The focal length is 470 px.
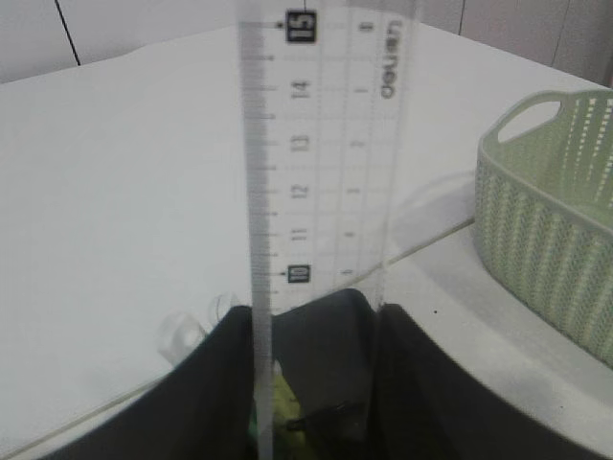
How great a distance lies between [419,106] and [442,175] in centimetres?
13.7

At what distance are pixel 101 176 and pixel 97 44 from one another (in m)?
0.338

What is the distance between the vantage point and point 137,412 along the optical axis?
0.073 meters

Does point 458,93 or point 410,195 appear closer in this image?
point 410,195

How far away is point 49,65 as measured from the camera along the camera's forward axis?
0.677 meters

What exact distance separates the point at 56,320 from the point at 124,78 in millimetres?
417

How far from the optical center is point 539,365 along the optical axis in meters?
0.271

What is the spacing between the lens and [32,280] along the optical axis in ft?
1.143

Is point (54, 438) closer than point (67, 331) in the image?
Yes

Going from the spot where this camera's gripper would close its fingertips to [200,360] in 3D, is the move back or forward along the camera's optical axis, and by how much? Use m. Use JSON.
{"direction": "back", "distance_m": 0.031}

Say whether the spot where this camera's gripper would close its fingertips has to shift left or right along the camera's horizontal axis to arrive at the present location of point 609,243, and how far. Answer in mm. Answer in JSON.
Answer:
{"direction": "right", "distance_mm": 139}

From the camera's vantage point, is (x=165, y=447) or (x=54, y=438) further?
(x=54, y=438)

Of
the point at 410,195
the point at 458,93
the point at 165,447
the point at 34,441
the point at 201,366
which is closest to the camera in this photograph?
the point at 165,447

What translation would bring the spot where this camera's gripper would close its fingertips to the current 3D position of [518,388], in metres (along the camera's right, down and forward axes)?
(0.114, 0.064, 0.140)

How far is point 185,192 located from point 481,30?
0.925 metres

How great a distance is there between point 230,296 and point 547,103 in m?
0.404

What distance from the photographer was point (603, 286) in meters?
0.235

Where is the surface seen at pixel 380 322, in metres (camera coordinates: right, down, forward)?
(0.017, 0.026, 0.112)

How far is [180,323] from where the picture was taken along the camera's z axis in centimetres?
31.0

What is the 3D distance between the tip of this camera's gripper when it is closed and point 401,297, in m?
0.206

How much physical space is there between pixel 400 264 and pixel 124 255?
0.209 meters

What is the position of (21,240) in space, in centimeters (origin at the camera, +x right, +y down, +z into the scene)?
(-23.1, 2.1, 38.5)

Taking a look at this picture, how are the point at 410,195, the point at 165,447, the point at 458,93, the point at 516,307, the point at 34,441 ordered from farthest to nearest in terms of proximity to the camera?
the point at 458,93 → the point at 410,195 → the point at 516,307 → the point at 34,441 → the point at 165,447

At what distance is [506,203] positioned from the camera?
0.882 feet

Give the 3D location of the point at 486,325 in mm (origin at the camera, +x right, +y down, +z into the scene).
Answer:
(111, 69, 295)

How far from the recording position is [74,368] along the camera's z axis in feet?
0.943

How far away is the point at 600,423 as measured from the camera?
0.243 meters
